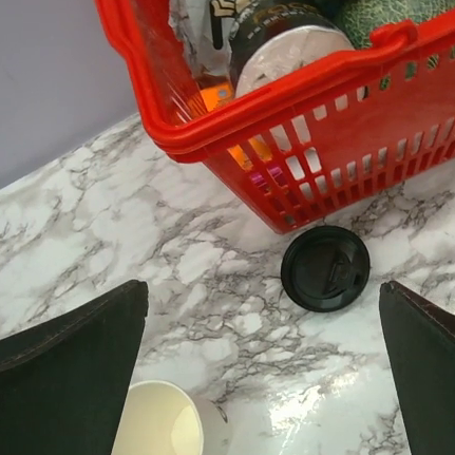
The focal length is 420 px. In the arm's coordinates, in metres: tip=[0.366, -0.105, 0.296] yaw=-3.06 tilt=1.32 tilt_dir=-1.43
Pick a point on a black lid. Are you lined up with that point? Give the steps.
Black lid: at (326, 262)
Spot straight below the gripper: (334, 378)
Offset right in the picture ≈ -0.001 m
Offset up in the picture ≈ 0.114 m
Picture right, in the arm's axes = (cos(yaw), sin(yaw)) = (cos(-3.06), sin(-3.06)) = (-0.997, -0.082)
Picture up, in the arm's axes = (-sin(yaw), cos(yaw)) = (0.082, -0.997)
Move = offset right × picture right + offset up × picture up = -0.001 × (-0.997, -0.082) + 0.114 × (0.082, -0.997) = (0.010, -0.114) m
New position = tip + move = (0.366, -0.105) + (0.010, -0.114) = (0.376, -0.219) m
Distance to move = √(0.010² + (-0.114)²) = 0.114 m
Lined up (within 0.02 m)? 0.114 ≥ 0.02, so no
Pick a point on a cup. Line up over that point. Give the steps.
Cup: at (172, 439)
Spot straight below the gripper: (334, 378)
Offset right in the picture ≈ -0.162 m
Offset up in the picture ≈ -0.054 m
Picture right, in the arm's axes = (cos(yaw), sin(yaw)) = (cos(-3.06), sin(-3.06)) = (-0.997, -0.082)
Picture up, in the arm's axes = (-sin(yaw), cos(yaw)) = (0.082, -0.997)
Move = offset right × picture right + offset up × picture up = -0.162 × (-0.997, -0.082) + (-0.054) × (0.082, -0.997) = (0.157, 0.067) m
New position = tip + move = (0.366, -0.105) + (0.157, 0.067) = (0.523, -0.038) m
Distance to move = √(0.157² + 0.067²) = 0.171 m
Already lined up (within 0.02 m)? 0.171 ≥ 0.02, so no
